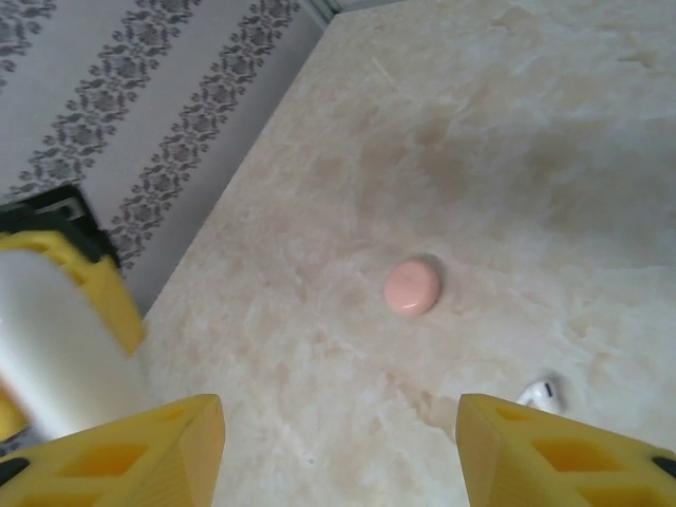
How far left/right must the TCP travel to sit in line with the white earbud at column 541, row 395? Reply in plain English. The off-center distance of the white earbud at column 541, row 395 from the gripper centerline is 125 mm right.
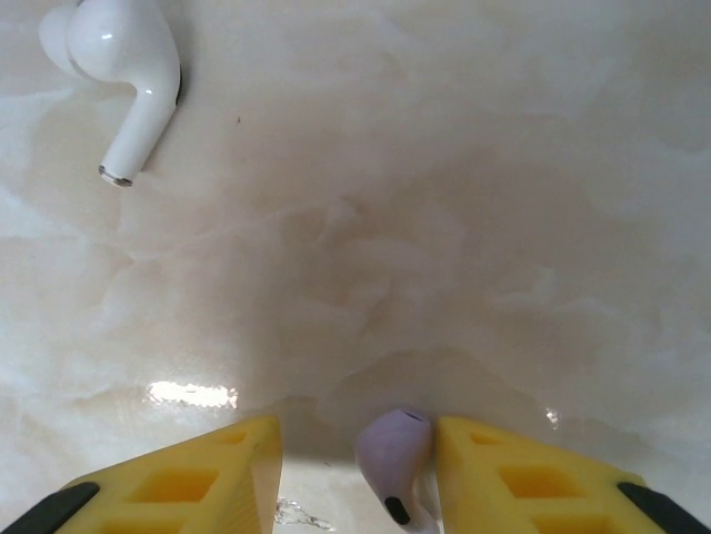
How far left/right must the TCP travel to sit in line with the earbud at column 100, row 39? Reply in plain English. The off-center distance of the earbud at column 100, row 39 from the gripper centerline is 41 mm left.
